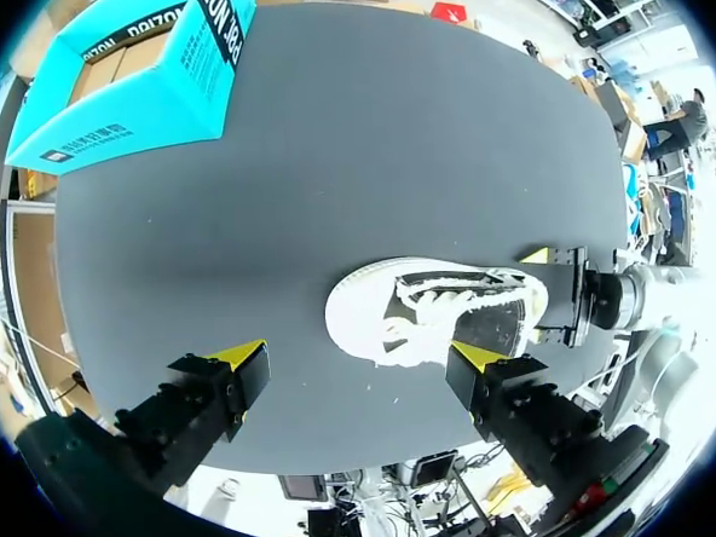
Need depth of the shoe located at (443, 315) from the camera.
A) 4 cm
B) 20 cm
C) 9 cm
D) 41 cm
B
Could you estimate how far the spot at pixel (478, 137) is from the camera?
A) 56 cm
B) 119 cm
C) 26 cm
C
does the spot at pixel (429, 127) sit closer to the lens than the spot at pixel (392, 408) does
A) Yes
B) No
A
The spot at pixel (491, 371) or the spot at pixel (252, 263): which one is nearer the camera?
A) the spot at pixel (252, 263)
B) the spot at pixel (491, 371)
B
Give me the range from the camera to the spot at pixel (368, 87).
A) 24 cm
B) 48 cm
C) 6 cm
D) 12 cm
A
